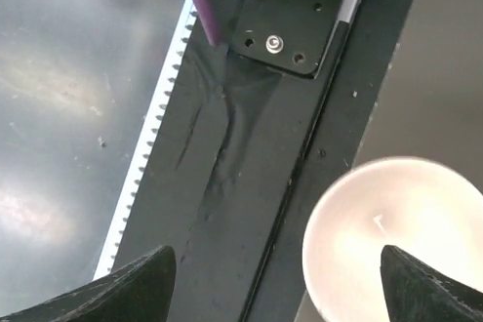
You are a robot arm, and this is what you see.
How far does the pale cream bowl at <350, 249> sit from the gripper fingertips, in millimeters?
117 mm
